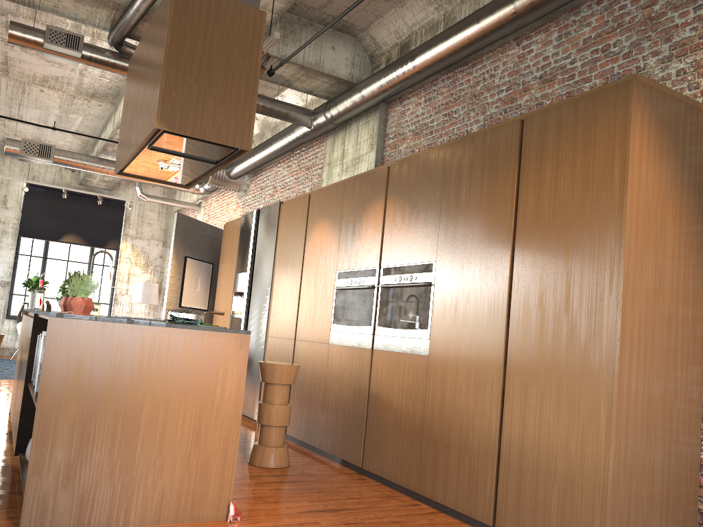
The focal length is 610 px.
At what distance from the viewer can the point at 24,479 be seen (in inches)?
165

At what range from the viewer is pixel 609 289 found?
363 cm

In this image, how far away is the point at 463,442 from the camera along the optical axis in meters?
4.56

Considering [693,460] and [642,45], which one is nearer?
[693,460]

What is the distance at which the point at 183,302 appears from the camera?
10629 millimetres

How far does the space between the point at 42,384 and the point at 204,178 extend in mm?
2302

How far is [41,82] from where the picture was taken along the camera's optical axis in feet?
35.4

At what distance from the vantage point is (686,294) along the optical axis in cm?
387

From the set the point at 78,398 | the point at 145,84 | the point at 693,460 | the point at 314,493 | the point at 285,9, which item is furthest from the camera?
the point at 285,9

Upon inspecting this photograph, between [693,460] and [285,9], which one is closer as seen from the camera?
[693,460]

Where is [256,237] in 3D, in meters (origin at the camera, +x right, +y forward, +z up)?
(-1.39, 8.90, 0.66)

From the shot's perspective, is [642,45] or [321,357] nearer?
[642,45]

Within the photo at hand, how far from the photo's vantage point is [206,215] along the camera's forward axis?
14705mm

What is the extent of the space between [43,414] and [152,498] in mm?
843

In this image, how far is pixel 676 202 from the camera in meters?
3.85

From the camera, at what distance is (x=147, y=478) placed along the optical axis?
3.79 meters

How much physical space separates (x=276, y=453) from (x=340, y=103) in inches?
181

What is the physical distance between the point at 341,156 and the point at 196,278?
3.91m

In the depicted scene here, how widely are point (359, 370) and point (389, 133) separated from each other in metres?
3.37

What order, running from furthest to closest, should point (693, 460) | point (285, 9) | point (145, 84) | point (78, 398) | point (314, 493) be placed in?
point (285, 9), point (314, 493), point (145, 84), point (693, 460), point (78, 398)

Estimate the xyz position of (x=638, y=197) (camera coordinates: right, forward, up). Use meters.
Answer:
(1.72, 3.66, 0.52)

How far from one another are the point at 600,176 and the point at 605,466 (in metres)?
1.75

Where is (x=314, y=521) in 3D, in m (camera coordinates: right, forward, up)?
(-0.25, 4.18, -1.64)
